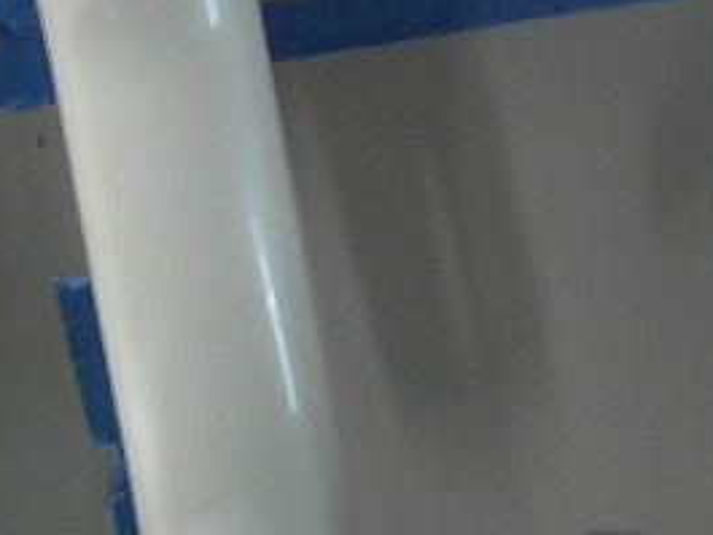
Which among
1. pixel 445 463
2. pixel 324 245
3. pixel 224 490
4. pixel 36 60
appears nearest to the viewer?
pixel 224 490

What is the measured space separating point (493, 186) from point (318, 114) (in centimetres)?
3.1

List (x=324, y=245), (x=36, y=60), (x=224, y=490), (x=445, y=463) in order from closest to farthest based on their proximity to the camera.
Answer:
(x=224, y=490), (x=36, y=60), (x=324, y=245), (x=445, y=463)

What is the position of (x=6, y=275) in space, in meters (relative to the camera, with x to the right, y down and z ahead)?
(-0.058, 0.002, 0.204)

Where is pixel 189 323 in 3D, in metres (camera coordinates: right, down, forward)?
(-0.019, 0.006, 0.141)

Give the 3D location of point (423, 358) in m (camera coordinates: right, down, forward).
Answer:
(0.011, 0.016, 0.221)

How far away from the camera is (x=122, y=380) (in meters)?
0.147

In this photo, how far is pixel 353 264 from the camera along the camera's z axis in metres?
0.211

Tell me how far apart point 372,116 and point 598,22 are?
37 mm

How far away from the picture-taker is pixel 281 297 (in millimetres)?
145

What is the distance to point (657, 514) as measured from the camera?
24.2 cm

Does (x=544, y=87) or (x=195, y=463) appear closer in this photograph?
(x=195, y=463)

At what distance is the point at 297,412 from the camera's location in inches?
5.73

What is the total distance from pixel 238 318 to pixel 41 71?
68 millimetres

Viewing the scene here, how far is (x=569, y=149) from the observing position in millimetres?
205

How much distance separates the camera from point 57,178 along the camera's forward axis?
19.7cm

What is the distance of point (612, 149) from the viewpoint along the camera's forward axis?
0.205 metres

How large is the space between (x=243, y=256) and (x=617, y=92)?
0.274 feet

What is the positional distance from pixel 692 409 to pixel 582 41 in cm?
7.3

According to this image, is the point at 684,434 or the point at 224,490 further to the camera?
the point at 684,434

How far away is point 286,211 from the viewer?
0.488ft
